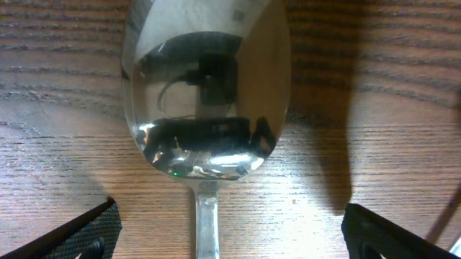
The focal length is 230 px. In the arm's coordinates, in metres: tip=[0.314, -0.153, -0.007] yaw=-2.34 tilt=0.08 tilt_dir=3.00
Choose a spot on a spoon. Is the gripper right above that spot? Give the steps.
Spoon: at (207, 54)
Going straight down, the gripper lands at: (227, 208)
Gap right in the picture: about -0.006 m
Gap up in the picture: about 0.064 m
Picture right, in the arm's axes = (cos(yaw), sin(yaw)) = (cos(-2.34), sin(-2.34)) = (-0.696, -0.718)
Picture up, in the arm's axes = (-sin(yaw), cos(yaw)) = (0.718, -0.696)
Move = gap right * picture right + gap up * picture up = -0.006 * (-0.696, -0.718) + 0.064 * (0.718, -0.696) = (0.050, -0.040) m
Target = tip + move = (0.314, -0.153) + (0.050, -0.040) = (0.364, -0.193) m
Length of the move = sqrt(0.050^2 + (-0.040)^2) = 0.064 m
Lined up (within 0.02 m)? 0.064 >= 0.02, so no
